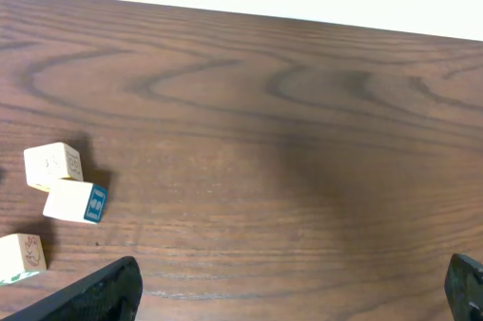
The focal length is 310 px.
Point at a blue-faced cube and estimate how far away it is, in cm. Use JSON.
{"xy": [75, 203], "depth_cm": 24.2}
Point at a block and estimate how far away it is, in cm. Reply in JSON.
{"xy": [52, 160], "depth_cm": 25.0}
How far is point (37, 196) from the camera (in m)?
0.268
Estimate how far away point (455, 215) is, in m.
0.320
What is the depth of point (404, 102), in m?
0.350
